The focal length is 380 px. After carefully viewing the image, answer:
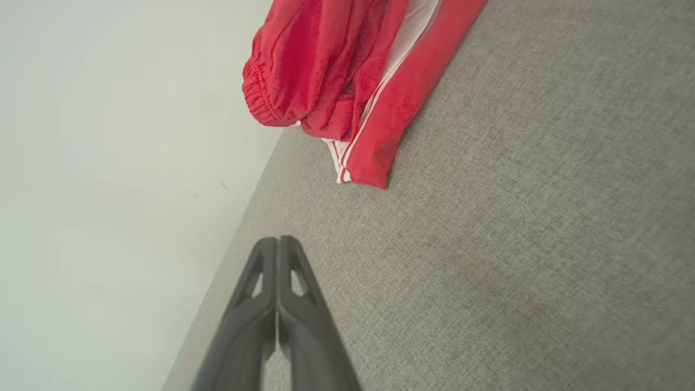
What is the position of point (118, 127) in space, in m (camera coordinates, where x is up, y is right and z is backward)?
(0.100, -0.326, -0.513)

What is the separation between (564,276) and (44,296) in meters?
0.732

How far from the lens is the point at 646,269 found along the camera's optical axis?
128 mm

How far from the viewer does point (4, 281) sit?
0.524 metres

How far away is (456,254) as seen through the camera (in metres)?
0.184

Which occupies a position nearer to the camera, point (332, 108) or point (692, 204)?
point (692, 204)

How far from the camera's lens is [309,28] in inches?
9.35

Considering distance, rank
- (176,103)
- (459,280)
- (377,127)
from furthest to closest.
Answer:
(176,103)
(377,127)
(459,280)

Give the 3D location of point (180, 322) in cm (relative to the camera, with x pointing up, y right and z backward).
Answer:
(-24.0, -31.6, -66.1)

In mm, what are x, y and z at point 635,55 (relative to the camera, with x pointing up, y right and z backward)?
(52, 106, -158)

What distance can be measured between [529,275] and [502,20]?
139 mm

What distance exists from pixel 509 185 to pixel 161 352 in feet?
2.387

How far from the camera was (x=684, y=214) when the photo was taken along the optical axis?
12.7 cm

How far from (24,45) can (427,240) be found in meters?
0.551

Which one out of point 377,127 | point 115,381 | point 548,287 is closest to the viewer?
point 548,287

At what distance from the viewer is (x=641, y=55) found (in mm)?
156

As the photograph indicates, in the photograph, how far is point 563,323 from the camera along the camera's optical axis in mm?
140

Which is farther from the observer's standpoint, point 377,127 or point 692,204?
point 377,127

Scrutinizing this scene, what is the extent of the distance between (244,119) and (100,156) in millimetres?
220

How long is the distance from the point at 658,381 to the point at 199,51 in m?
0.558

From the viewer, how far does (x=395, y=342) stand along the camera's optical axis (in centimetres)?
19.1

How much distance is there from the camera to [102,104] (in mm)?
495

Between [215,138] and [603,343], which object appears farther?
[215,138]
